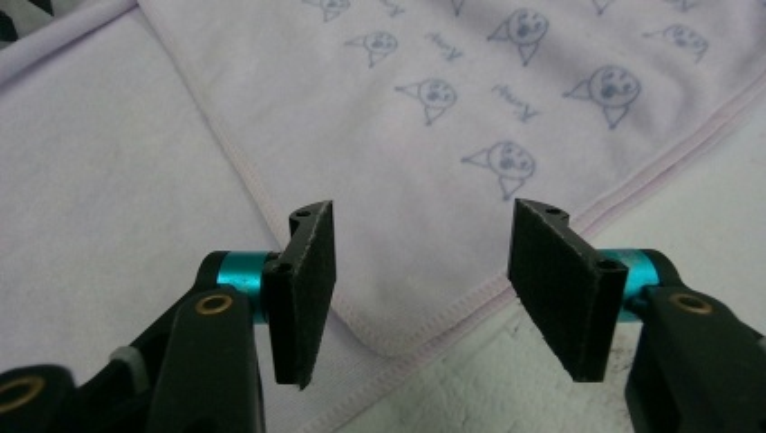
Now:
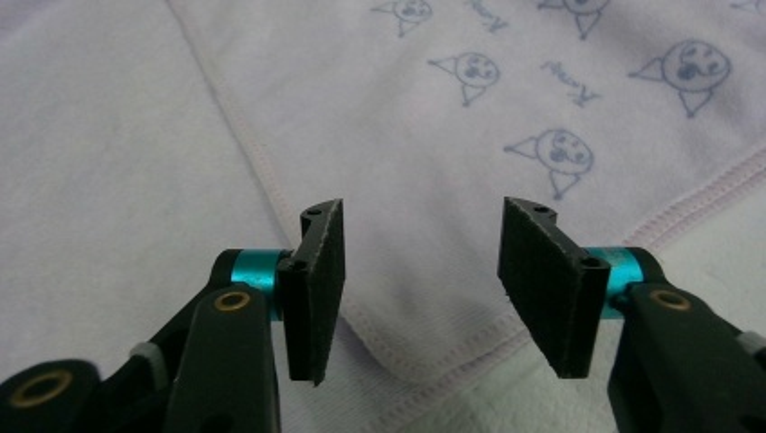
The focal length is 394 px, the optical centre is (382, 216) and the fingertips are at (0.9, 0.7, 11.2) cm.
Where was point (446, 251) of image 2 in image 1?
[415, 247]
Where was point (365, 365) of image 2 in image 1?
[350, 345]
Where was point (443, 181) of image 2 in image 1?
[411, 189]
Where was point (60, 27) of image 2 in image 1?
[58, 65]
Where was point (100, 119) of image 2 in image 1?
[102, 147]
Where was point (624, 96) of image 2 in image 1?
[559, 112]
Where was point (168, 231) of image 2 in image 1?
[172, 243]
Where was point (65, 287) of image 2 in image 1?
[80, 296]
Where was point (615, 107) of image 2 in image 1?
[552, 122]
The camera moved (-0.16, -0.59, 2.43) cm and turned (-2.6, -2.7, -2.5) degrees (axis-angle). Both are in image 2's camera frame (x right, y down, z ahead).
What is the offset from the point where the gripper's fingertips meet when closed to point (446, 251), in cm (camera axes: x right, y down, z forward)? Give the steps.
Match in image 1: (415, 247)
Lens distortion: small
Without the rotation = (415, 247) rotated by (2.6, 2.7, 2.5) degrees = (433, 231)
Parallax in y = 231 − 251 = -20 px
Pixels from centre = 231 − 216 = 15 px
Depth = (focal length × move down − pixels from centre × move ahead) / parallax = (394 × (-0.59) − 15 × 2.43) / (-20) = (-232.46 − 36.45) / (-20) = -268.91 / (-20) = 13.4 cm
Right of the camera = (x − centre x) × depth / focal length = (446 − 382) × 13.4 / 394 = 2.2 cm
Down from the camera = (y − centre y) × depth / focal length = (251 − 216) × 13.4 / 394 = 1.2 cm
From the fingertips = (right, down, depth) − fingertips = (2.2, 1.2, 13.4) − (0.9, 0.7, 11.2) = (1.3, 0.5, 2.2) cm
Between the fingers? no
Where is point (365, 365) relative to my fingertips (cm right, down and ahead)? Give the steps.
Match in image 1: (350, 345)
Lens distortion: small
Without the rotation = (350, 345) rotated by (2.6, 2.7, 2.5) degrees = (364, 324)
Parallax in y = 324 − 365 = -41 px
Pixels from centre = 324 − 216 = 108 px
Depth = (focal length × move down − pixels from centre × move ahead) / parallax = (394 × (-0.59) − 108 × 2.43) / (-41) = (-232.46 − 262.44) / (-41) = -494.9 / (-41) = 12.1 cm
Right of the camera = (x − centre x) × depth / focal length = (365 − 382) × 12.1 / 394 = -0.5 cm
Down from the camera = (y − centre y) × depth / focal length = (365 − 216) × 12.1 / 394 = 4.6 cm
From the fingertips = (right, down, depth) − fingertips = (-0.5, 4.6, 12.1) − (0.9, 0.7, 11.2) = (-1.4, 3.9, 0.9) cm
Between the fingers? no
